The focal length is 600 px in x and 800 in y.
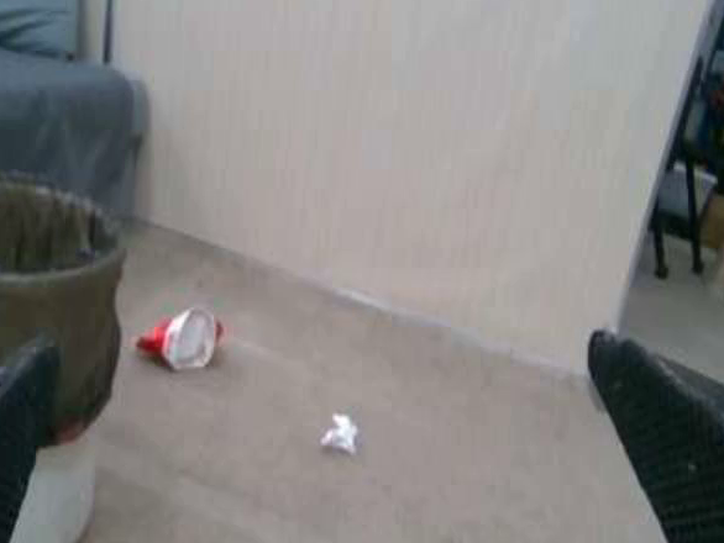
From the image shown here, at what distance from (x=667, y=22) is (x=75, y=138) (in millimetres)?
1216

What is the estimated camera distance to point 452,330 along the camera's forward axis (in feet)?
5.015

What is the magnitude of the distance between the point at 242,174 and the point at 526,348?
2.547ft

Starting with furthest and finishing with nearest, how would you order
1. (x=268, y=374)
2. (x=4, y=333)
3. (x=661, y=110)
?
(x=661, y=110) → (x=268, y=374) → (x=4, y=333)

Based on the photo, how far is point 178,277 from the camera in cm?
134.5

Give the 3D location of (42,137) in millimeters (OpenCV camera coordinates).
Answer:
(-620, -197, 1112)

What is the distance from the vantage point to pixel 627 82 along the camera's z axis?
1.365 metres

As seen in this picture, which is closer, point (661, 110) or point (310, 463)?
point (310, 463)

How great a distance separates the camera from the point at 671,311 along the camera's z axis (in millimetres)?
2332

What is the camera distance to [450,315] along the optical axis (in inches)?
60.44

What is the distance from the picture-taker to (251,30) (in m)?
1.481

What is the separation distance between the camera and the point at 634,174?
1.398 meters

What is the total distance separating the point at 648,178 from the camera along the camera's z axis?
4.580 feet

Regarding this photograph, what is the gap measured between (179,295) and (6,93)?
43.8cm

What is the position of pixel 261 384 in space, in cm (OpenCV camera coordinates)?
(-17.6, 14.7, 102.2)

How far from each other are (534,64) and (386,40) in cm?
32.2

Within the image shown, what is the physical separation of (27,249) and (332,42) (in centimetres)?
93.0

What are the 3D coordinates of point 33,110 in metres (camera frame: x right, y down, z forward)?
(-0.620, -0.231, 1.083)

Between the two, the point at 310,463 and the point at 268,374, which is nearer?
the point at 310,463

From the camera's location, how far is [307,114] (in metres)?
1.496

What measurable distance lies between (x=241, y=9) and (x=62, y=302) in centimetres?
109.8

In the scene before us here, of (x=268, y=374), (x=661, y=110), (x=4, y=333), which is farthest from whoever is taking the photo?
(x=661, y=110)

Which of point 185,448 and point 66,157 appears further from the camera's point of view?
point 66,157
